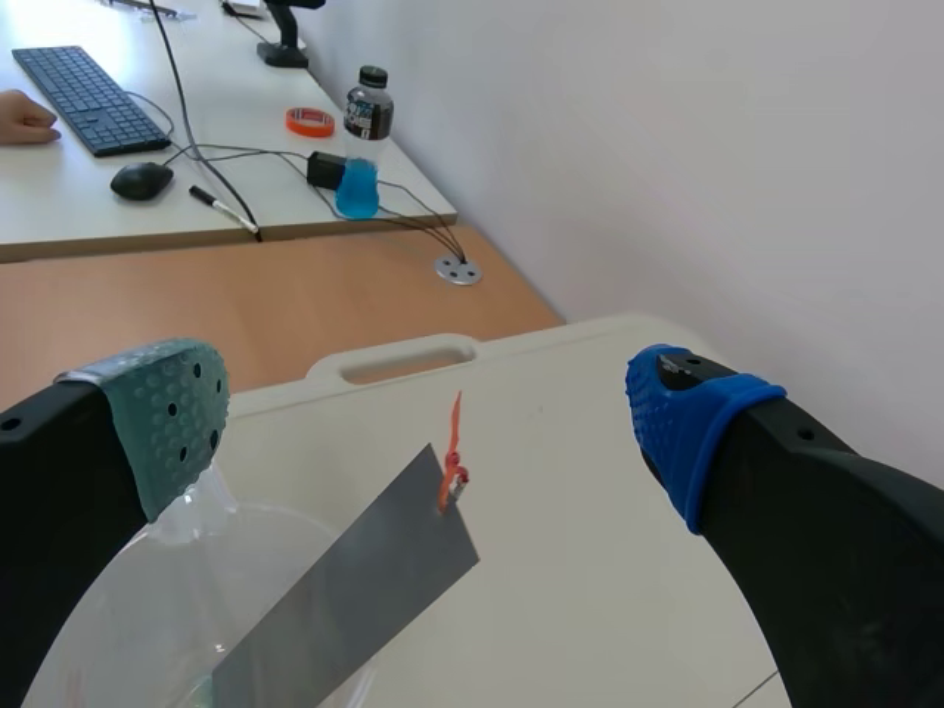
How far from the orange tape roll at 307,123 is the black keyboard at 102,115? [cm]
33.2 cm

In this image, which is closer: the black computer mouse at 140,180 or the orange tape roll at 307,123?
the black computer mouse

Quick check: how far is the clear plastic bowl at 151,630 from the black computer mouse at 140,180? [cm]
75.0 cm

